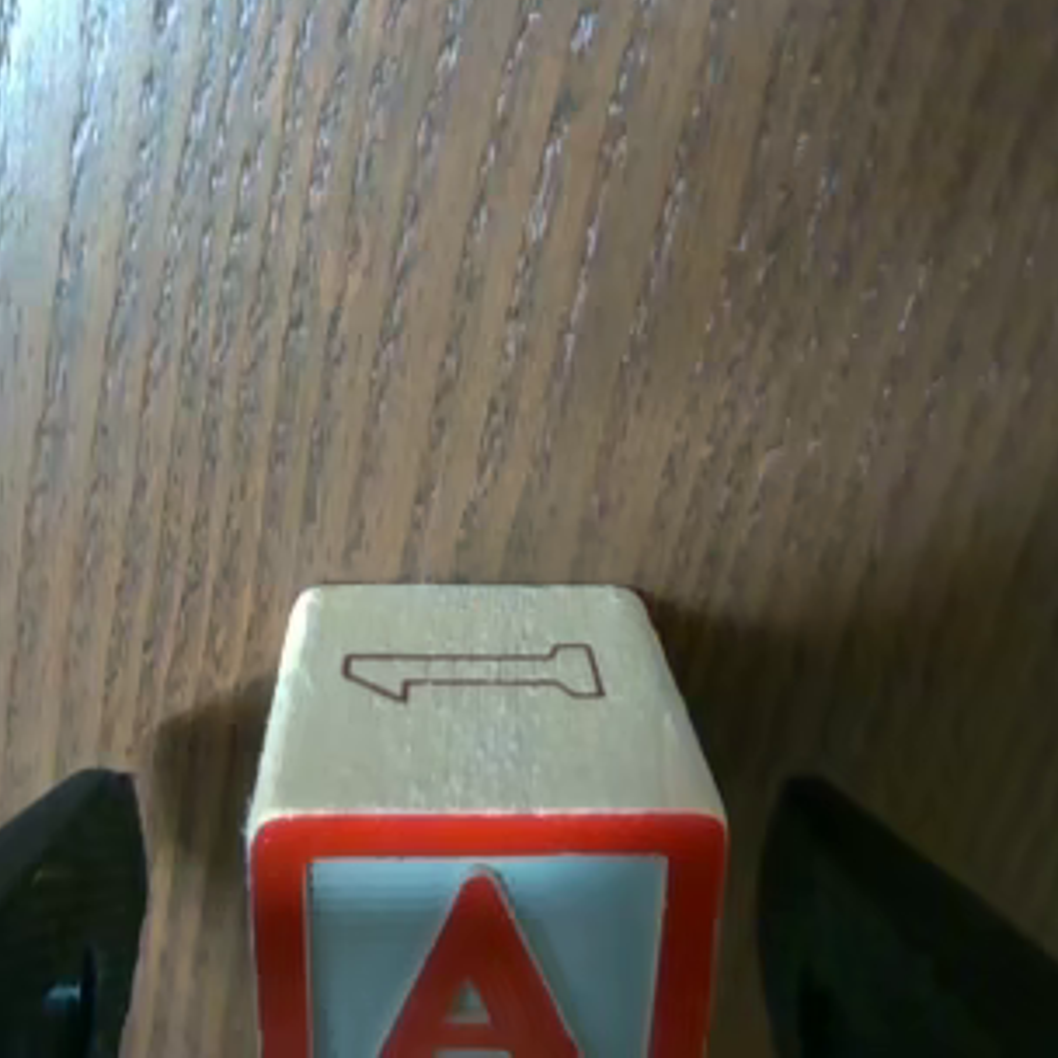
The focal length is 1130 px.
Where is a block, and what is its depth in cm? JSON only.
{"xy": [488, 812], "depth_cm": 7.0}
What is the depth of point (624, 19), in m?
0.08
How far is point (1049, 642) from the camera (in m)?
0.10
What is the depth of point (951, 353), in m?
0.09
